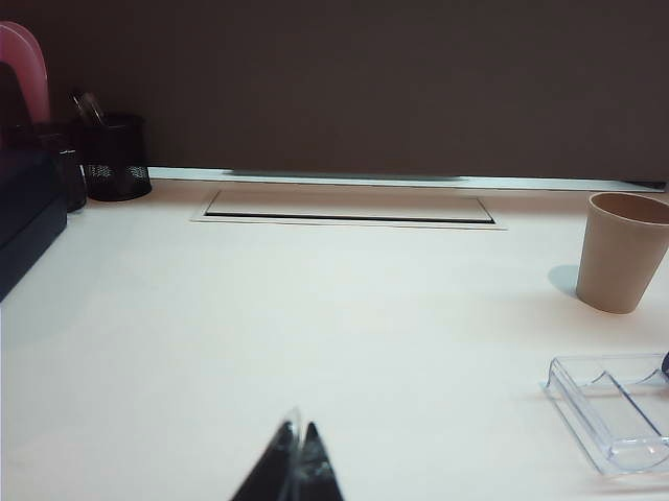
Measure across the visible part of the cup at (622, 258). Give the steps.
Physical size ~ 11.0 cm
Edge pixels: (616, 313), (631, 194)
Size in pixels = sqrt((631 - 616)**2 + (313 - 194)**2) = 120 px
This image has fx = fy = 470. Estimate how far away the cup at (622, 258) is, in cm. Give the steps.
Depth = focal length * physical size / size in pixels = 470 * 11.0 / 120 = 43.1 cm
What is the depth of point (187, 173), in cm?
70.1
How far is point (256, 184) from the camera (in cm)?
70.2
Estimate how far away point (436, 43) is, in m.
0.61
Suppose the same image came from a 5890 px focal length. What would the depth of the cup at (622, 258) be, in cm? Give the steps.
Depth = focal length * physical size / size in pixels = 5890 * 11.0 / 120 = 539.9 cm
